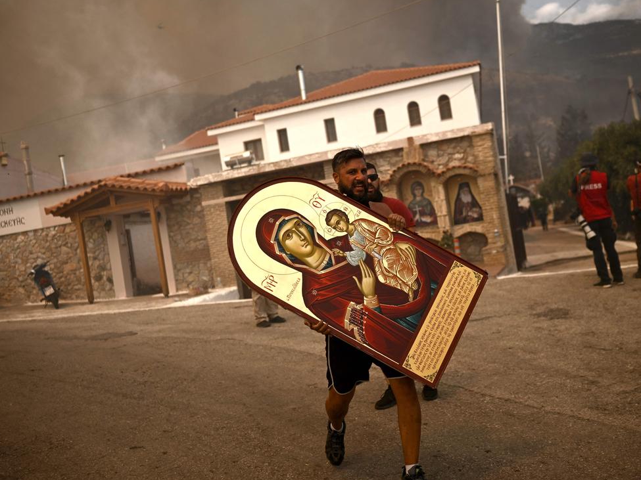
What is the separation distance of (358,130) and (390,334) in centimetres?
3348

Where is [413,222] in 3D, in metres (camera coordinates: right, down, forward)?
(0.64, -0.12, 3.99)

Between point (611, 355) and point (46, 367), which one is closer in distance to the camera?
point (611, 355)

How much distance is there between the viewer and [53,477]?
12.2ft

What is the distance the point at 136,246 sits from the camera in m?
22.9

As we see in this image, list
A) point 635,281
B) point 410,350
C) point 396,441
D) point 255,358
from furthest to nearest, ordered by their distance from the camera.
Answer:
point 635,281
point 255,358
point 396,441
point 410,350

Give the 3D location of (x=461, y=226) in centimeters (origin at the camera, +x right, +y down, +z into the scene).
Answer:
(485, -45, 1999)

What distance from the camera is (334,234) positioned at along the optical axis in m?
3.24

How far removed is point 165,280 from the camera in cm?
1831

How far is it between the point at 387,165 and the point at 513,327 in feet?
46.1

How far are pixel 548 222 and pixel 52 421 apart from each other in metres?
53.0

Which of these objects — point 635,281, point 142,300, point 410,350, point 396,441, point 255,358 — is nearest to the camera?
point 410,350

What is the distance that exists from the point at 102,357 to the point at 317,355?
3030mm

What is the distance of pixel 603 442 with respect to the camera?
11.0 feet

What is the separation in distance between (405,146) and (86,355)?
46.5ft

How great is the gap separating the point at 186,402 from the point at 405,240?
2825 millimetres

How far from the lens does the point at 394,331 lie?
10.2 feet

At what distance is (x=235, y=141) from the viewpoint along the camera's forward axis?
132ft

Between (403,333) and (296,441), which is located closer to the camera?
(403,333)

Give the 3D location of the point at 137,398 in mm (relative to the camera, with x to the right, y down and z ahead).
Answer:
(-1706, 1473, 5376)

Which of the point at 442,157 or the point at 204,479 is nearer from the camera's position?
the point at 204,479

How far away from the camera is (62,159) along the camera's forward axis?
126 feet

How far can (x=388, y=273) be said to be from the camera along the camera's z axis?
321 cm
